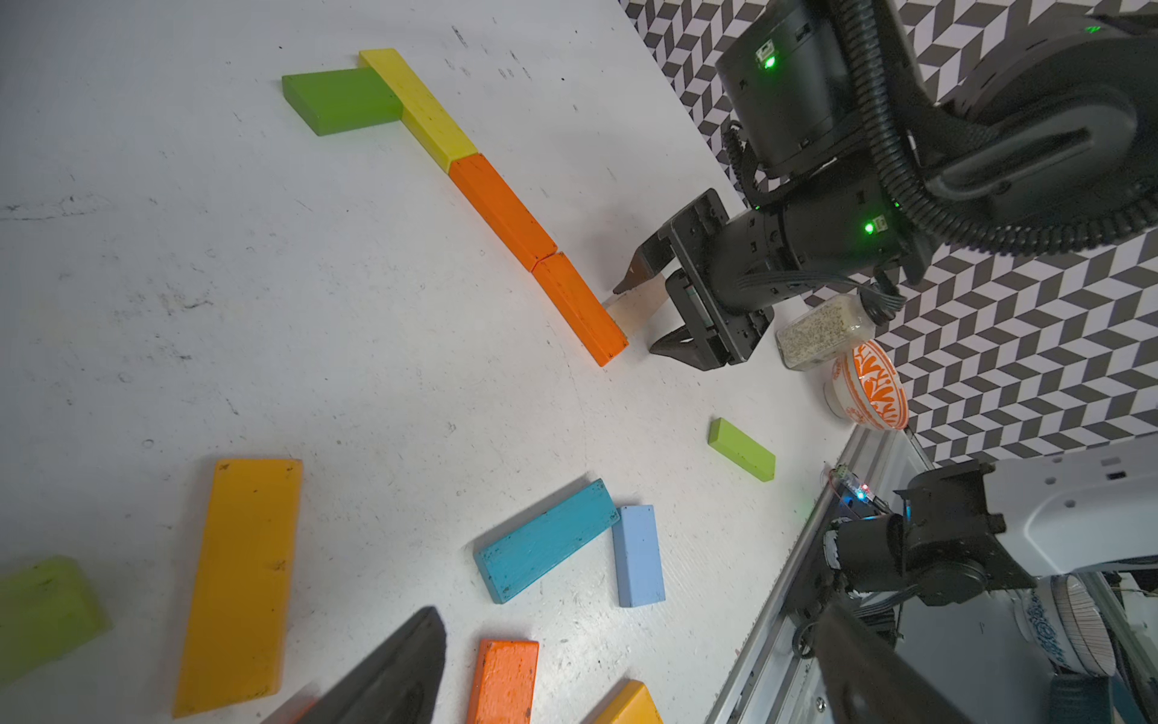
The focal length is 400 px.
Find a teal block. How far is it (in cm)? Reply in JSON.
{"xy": [520, 556], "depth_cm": 23.1}
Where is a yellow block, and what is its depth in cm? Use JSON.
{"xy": [235, 639], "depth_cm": 16.0}
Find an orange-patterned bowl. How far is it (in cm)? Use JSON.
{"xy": [874, 413], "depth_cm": 44.4}
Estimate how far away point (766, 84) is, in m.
0.183
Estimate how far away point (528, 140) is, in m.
0.373
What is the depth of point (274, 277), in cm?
22.1
